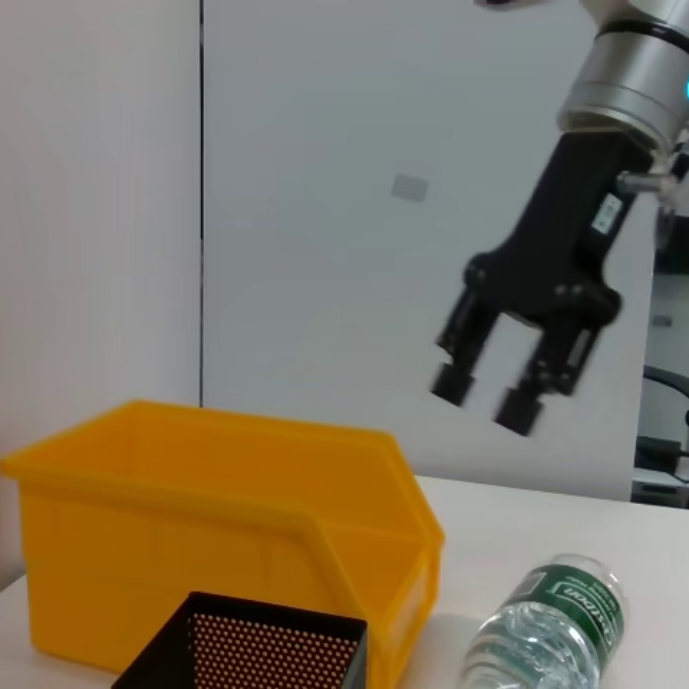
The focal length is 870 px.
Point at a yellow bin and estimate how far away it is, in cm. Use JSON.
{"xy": [157, 503], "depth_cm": 43.8}
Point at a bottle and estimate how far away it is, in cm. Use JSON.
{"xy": [554, 632], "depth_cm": 43.4}
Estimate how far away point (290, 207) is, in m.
0.813
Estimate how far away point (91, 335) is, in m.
0.681
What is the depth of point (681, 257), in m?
2.191
